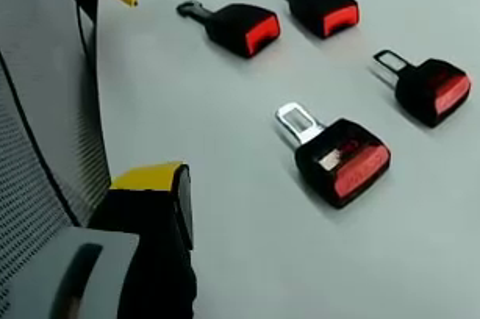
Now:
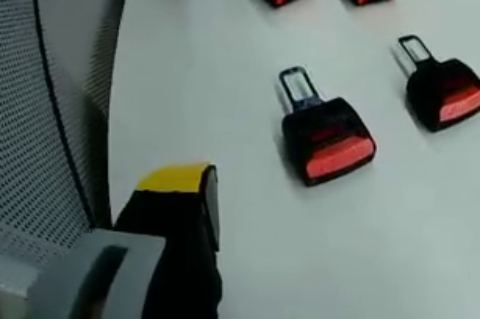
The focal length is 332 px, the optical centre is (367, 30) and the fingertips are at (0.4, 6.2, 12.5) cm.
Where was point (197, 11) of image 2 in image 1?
[173, 79]
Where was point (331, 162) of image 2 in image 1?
[354, 177]
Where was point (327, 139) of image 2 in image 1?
[344, 158]
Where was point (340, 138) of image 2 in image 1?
[355, 153]
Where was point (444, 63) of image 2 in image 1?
[421, 65]
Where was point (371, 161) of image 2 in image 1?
[388, 168]
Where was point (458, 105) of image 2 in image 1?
[448, 96]
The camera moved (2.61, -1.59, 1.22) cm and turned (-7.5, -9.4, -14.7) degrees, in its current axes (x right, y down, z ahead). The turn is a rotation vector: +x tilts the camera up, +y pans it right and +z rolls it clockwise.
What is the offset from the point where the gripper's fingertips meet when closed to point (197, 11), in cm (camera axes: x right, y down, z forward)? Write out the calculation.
Match in image 1: (173, 79)
Lens distortion: too large to triangulate
Depth ≈ 29.3 cm
Right of the camera ≈ -16.5 cm
Down from the camera ≈ -1.8 cm
From the fingertips = (right, down, depth) − fingertips = (-16.5, -1.8, 29.3) − (0.4, 6.2, 12.5) = (-16.9, -8.0, 16.8) cm
Between the fingers? no
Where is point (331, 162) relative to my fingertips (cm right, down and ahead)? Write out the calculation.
Match in image 1: (354, 177)
Lens distortion: noticeable, but triangulation still works here
Corrected for the turn = (354, 177) rotated by (7.5, 9.4, 14.7) degrees = (378, 127)
Disparity in x = 378 − 331 = 47 px
Pixels from centre = 378 − 367 = 11 px
Depth = (focal length × move right − pixels from centre × move ahead) ÷ disparity = (332 × 2.61 − 11 × 1.22) ÷ 47 = (866.52 − 13.42) ÷ 47 = 853.1 ÷ 47 = 18.2 cm
Right of the camera ≈ -2.1 cm
Down from the camera ≈ 7.7 cm
From the fingertips = (right, down, depth) − fingertips = (-2.1, 7.7, 18.2) − (0.4, 6.2, 12.5) = (-2.5, 1.5, 5.7) cm
Between the fingers? no
